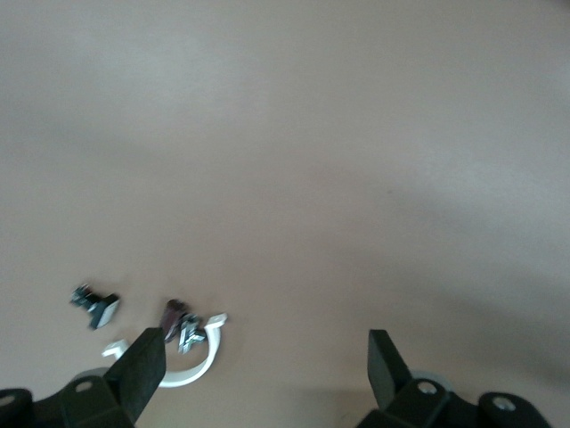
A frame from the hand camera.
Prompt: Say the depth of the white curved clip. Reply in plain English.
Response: The camera is separated from the white curved clip by 52 centimeters.

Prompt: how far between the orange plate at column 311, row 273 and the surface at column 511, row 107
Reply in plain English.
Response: I can't see the orange plate here.

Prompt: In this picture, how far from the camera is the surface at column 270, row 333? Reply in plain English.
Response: The image puts the surface at column 270, row 333 at a depth of 54 centimeters.

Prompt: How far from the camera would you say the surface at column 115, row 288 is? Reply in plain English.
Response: In this image, the depth of the surface at column 115, row 288 is roughly 53 centimeters.

